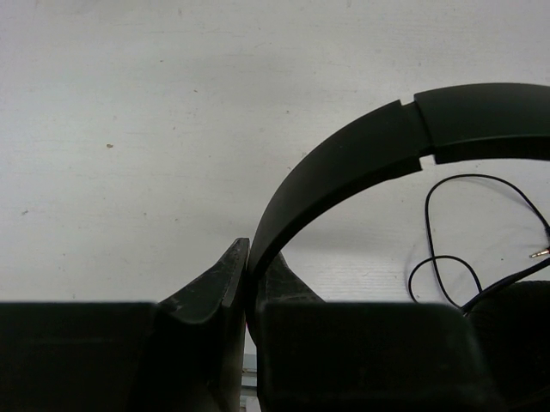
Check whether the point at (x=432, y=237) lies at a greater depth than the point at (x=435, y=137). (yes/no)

Yes

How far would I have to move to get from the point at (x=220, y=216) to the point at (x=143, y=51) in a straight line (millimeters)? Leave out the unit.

187

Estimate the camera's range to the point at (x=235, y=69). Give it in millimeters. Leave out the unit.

335

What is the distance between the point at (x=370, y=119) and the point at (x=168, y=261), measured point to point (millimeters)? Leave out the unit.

305

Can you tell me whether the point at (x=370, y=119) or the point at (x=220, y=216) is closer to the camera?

point at (x=370, y=119)

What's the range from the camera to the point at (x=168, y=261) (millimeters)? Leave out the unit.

347

